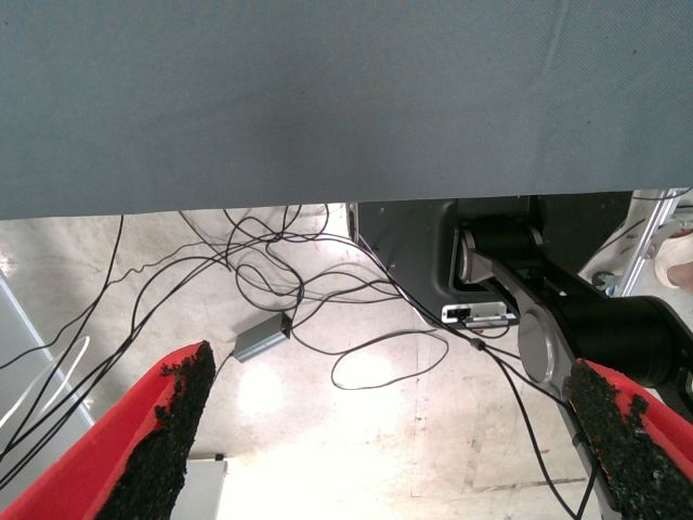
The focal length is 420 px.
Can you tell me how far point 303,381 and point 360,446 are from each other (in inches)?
19.38

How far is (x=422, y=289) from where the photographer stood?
0.988 m

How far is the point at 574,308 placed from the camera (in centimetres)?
55.6

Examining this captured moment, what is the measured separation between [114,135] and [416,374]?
1513mm

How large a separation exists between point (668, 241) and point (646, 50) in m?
1.262

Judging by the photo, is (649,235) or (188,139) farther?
(649,235)

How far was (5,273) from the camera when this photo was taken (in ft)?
4.192

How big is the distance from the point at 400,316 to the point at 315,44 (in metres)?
1.282

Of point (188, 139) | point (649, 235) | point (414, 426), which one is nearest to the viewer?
point (188, 139)

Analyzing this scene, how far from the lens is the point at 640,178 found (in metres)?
0.254

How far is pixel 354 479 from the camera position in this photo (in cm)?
201.4

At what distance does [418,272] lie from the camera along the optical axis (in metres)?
0.963

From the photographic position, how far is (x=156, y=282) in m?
1.312

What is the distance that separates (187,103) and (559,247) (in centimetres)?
90.2

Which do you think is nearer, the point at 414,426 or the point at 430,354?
the point at 430,354

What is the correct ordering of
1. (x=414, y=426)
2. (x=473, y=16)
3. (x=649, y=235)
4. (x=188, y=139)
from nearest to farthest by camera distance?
1. (x=473, y=16)
2. (x=188, y=139)
3. (x=649, y=235)
4. (x=414, y=426)

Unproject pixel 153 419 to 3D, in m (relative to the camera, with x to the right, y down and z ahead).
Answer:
(-0.034, 0.026, 0.071)

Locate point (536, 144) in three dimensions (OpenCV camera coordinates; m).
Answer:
(0.104, -0.068, 0.239)

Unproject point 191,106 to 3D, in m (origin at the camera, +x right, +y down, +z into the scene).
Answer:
(-0.084, -0.082, 0.217)

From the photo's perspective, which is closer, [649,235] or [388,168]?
[388,168]

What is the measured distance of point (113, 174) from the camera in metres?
0.235

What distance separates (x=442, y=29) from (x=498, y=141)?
0.068 meters

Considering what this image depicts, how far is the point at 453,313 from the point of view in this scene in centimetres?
102.8
